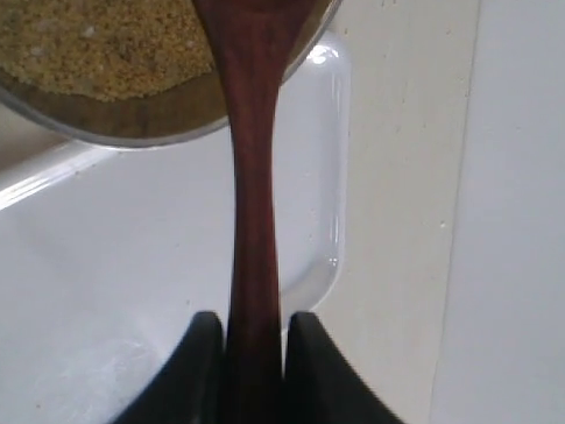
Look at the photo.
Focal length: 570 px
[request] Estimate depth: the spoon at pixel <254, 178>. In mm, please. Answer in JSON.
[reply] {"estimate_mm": 110}
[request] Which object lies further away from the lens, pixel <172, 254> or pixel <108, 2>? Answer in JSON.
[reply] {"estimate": "pixel <172, 254>"}
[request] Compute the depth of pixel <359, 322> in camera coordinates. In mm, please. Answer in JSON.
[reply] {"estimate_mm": 480}
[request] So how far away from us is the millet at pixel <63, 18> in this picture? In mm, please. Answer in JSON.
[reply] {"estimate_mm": 151}
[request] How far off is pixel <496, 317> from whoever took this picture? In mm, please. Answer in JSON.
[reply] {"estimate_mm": 554}
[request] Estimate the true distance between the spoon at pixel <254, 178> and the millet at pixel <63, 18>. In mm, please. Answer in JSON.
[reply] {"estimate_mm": 81}
